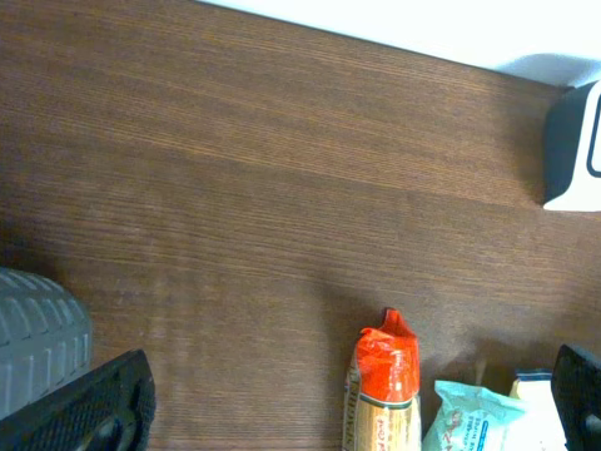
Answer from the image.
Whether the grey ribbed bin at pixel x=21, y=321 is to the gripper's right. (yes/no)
no
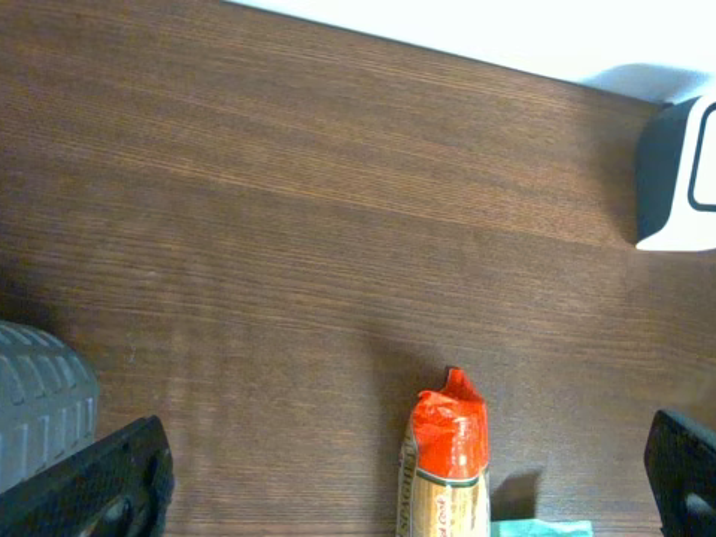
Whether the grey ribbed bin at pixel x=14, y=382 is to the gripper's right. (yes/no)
no
